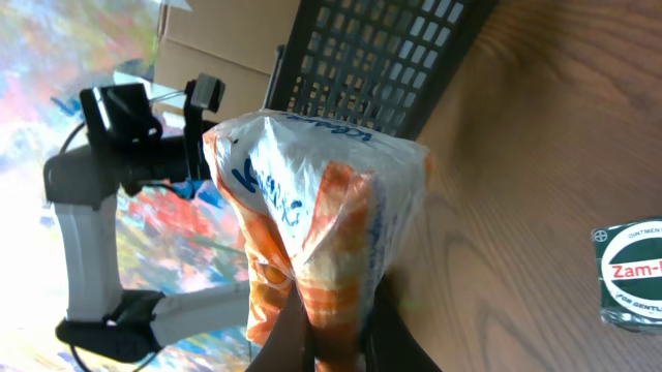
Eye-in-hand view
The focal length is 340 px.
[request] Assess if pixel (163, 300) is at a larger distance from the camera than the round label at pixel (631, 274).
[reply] yes
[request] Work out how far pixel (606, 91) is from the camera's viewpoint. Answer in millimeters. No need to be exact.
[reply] 278 mm
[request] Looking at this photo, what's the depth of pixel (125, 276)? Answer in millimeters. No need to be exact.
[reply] 1245 mm
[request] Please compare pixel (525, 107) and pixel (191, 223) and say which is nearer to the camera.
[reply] pixel (525, 107)
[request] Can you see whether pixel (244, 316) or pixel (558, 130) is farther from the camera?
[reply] pixel (244, 316)
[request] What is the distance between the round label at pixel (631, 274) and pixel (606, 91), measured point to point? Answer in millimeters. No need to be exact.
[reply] 161 mm
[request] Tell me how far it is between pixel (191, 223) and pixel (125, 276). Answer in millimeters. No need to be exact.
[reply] 372 mm
